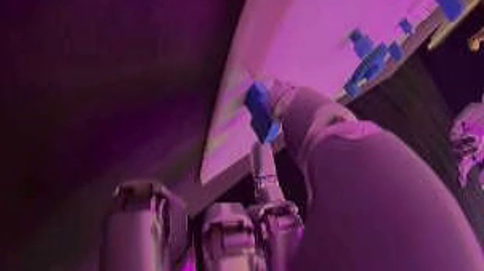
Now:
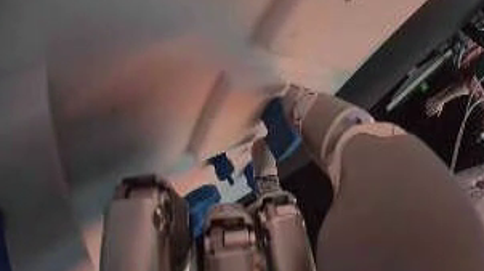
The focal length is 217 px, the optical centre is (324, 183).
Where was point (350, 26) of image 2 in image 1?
out of view
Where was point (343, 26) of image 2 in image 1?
out of view
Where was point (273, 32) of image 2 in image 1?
out of view
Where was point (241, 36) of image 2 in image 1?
out of view
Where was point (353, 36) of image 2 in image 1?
out of view
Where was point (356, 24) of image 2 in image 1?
out of view
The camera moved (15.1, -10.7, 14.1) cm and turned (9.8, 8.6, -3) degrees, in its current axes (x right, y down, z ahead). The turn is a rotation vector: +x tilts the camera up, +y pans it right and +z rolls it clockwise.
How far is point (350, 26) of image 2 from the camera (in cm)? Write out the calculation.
In image 1: out of view, so can't triangulate
Depth: about 11.7 cm
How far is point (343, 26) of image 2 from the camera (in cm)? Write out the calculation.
In image 1: out of view, so can't triangulate
Depth: about 11.2 cm
